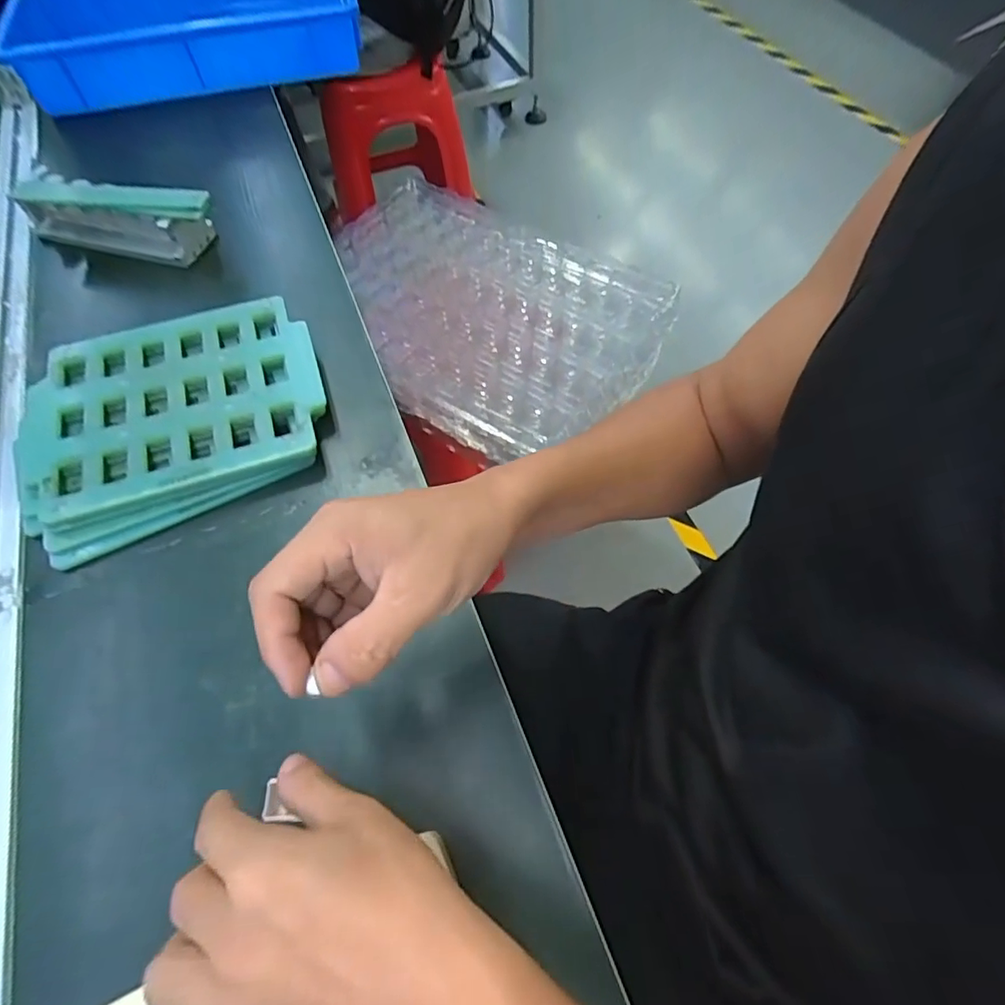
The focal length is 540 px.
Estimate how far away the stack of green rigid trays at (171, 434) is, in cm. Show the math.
Opposite edges: (17, 481), (316, 355)
Real span ≈ 26.6 cm
Apparent span = √((316 - 17)² + (481 - 355)²) = 324 px
Depth = focal length × real span / apparent span = 540 × 26.6 / 324 = 44.3 cm
